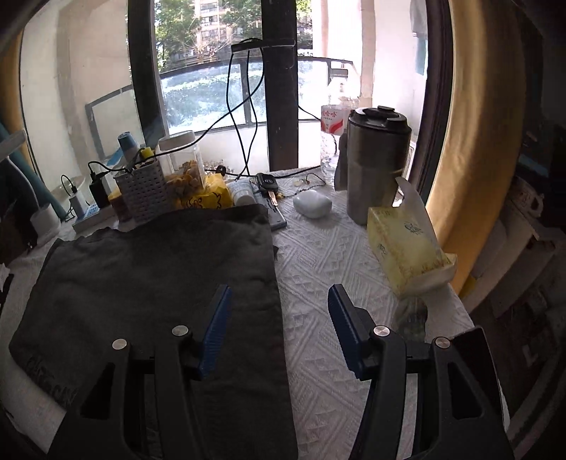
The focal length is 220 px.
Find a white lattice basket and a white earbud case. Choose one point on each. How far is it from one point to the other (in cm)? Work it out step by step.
White lattice basket: pixel (143, 193), depth: about 32.9 cm
White earbud case: pixel (313, 203), depth: about 33.5 cm
Gap in the image plane: about 29.6 cm
Depth gap = 33.5 - 32.9 = 0.6 cm
Total distance = sqrt(gap in the image plane^2 + depth gap^2) = sqrt(29.6^2 + 0.6^2) = 29.6 cm
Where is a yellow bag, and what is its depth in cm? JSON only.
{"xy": [207, 198], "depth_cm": 34.6}
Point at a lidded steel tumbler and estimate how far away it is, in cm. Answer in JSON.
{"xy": [377, 162], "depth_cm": 24.7}
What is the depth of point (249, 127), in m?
1.774
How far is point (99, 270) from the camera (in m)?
0.269
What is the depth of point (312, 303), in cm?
23.0
